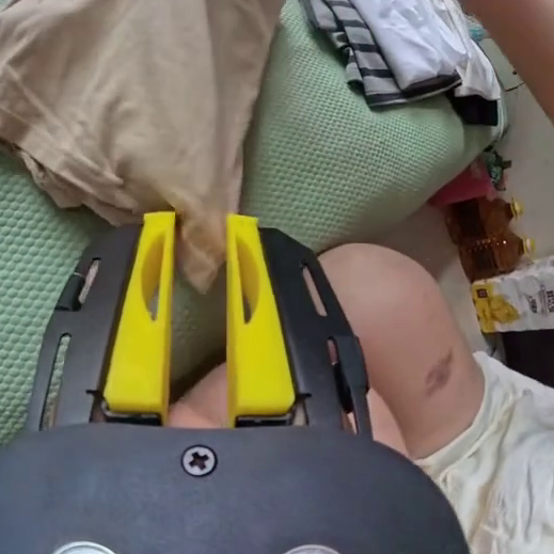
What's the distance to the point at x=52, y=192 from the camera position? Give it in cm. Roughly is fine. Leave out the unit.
17
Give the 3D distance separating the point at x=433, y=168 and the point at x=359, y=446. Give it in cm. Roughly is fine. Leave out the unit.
54
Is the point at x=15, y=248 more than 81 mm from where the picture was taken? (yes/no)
Yes
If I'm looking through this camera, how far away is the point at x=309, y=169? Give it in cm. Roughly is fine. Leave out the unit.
31
